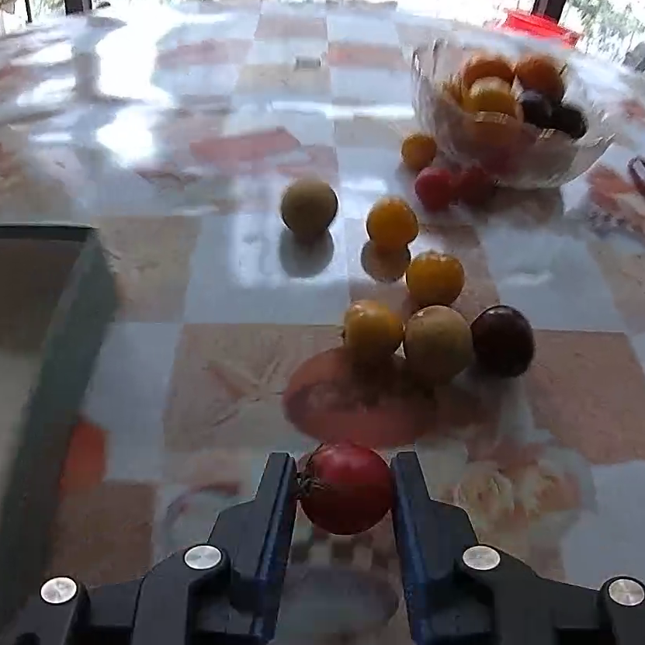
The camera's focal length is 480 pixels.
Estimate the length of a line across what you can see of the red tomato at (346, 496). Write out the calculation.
Physical span ≈ 2.3 cm
Endpoints: (345, 442), (348, 534)
Span in the image = sqrt((348 - 345)^2 + (534 - 442)^2) = 92 px
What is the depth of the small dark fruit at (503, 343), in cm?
17.3
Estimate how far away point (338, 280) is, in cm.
19.3
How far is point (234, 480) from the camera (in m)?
0.142
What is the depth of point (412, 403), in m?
0.164
